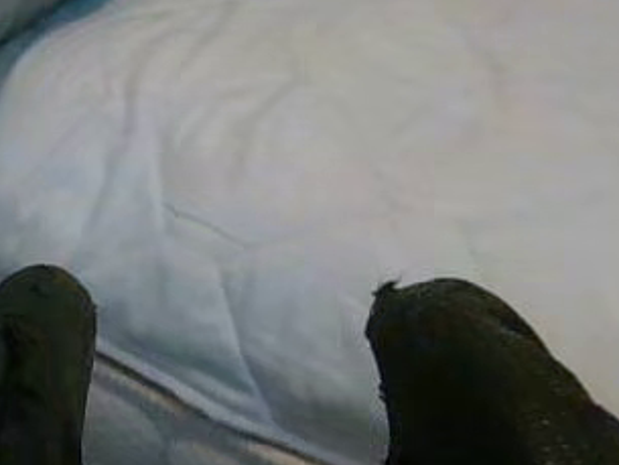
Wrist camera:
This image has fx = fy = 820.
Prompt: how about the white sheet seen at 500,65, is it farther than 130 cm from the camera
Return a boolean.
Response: false

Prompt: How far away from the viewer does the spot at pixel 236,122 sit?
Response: 46.6 cm

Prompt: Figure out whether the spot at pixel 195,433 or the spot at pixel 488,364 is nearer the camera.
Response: the spot at pixel 488,364

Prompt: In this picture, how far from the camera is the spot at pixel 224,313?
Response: 42.0 cm

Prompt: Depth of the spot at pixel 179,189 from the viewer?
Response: 44.0 cm

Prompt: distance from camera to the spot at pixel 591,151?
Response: 45.8 cm

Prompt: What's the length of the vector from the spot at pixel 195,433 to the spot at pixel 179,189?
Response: 13.5 cm

